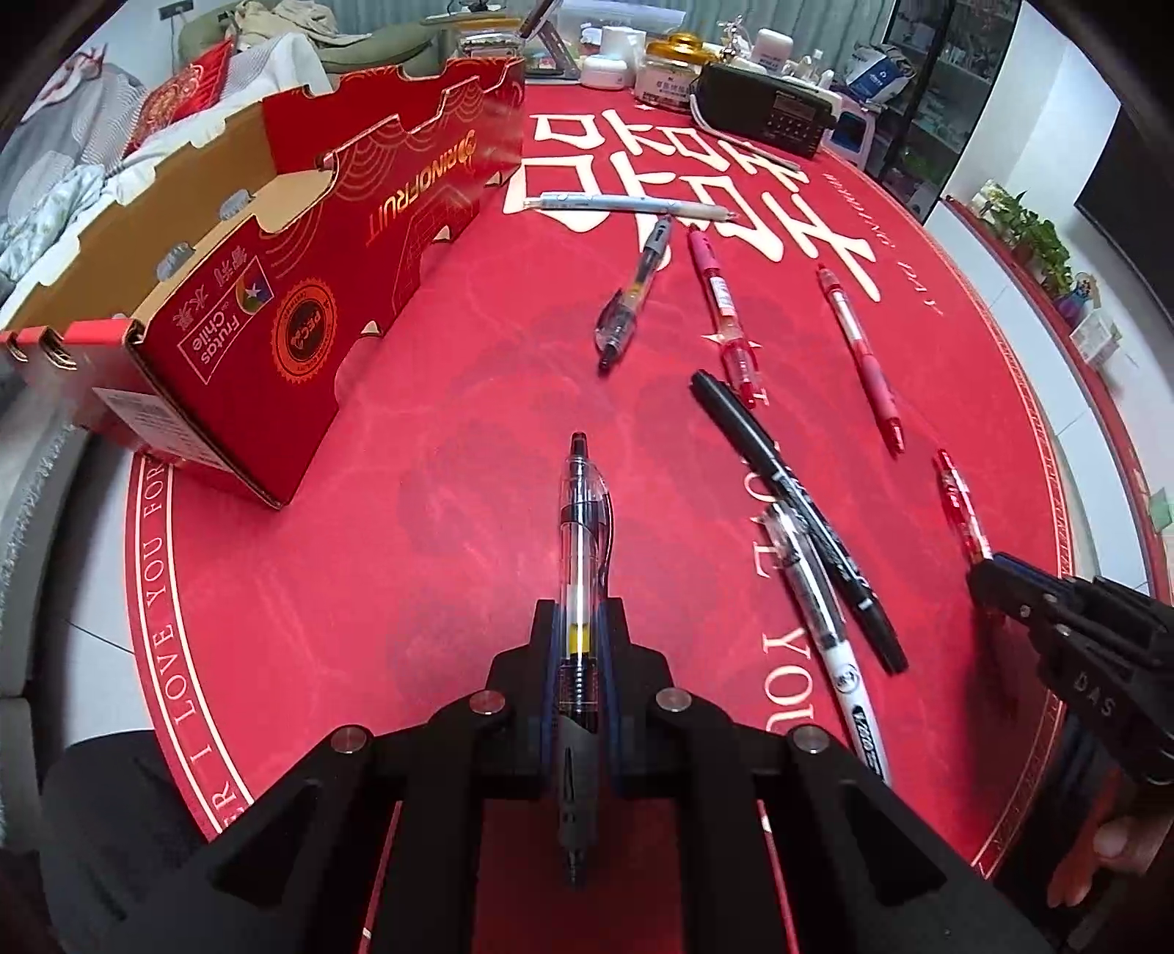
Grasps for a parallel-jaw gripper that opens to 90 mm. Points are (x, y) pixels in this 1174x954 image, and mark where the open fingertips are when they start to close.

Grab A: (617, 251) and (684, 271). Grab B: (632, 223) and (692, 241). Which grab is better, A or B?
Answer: A

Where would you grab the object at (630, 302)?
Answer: [[624, 261], [669, 276]]

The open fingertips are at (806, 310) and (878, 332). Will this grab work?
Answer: Yes

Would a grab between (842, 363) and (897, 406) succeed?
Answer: Yes

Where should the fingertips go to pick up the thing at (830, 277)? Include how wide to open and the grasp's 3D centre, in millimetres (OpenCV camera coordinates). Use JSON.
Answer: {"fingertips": [[834, 342], [877, 357]], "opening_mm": 31, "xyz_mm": [151, -81, 198]}

